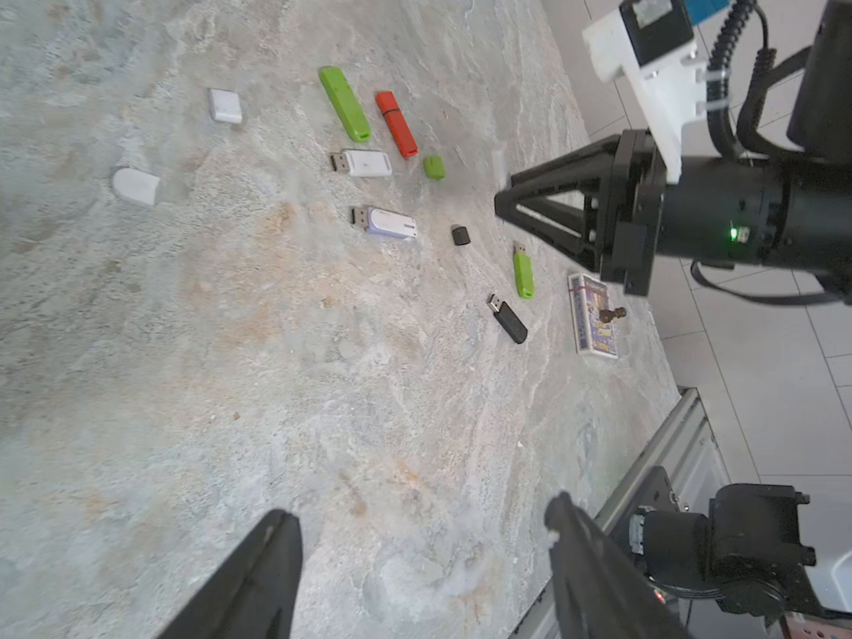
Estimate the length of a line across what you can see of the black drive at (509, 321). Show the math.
True span ≈ 5.3 cm
Edges: (489, 296), (525, 341)
Span in pixels = √((525 - 489)² + (341 - 296)²) = 58 px
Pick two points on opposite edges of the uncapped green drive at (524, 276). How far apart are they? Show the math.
True span ≈ 5.4 cm
Edges: (520, 243), (527, 299)
Span in pixels = √((527 - 520)² + (299 - 243)²) = 56 px
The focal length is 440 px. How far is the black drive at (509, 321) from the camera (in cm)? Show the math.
Depth = focal length · true span / span in pixels = 440 · 5.3 / 58 = 40.2 cm
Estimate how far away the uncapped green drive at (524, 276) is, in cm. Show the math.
Depth = focal length · true span / span in pixels = 440 · 5.4 / 56 = 42.4 cm
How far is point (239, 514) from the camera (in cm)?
22.4
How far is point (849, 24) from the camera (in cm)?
18.6
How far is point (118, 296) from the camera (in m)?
0.21
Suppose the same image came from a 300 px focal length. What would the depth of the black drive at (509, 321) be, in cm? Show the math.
Depth = focal length · true span / span in pixels = 300 · 5.3 / 58 = 27.4 cm
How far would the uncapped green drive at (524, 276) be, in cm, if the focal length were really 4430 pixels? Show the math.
Depth = focal length · true span / span in pixels = 4430 · 5.4 / 56 = 427.2 cm
